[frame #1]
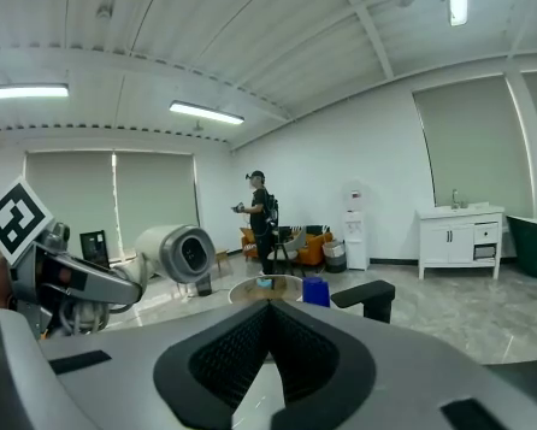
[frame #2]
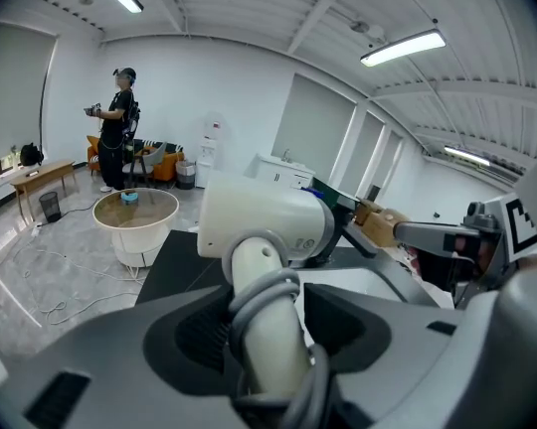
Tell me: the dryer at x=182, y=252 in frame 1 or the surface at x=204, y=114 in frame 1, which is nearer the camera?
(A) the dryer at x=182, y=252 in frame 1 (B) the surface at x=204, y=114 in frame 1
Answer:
(A)
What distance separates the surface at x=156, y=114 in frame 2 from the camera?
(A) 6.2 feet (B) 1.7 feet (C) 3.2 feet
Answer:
(A)
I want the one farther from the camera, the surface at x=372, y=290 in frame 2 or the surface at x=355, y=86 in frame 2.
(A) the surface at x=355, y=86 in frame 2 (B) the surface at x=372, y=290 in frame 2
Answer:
(A)
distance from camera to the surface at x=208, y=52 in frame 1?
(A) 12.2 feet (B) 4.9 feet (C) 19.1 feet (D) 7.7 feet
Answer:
(B)
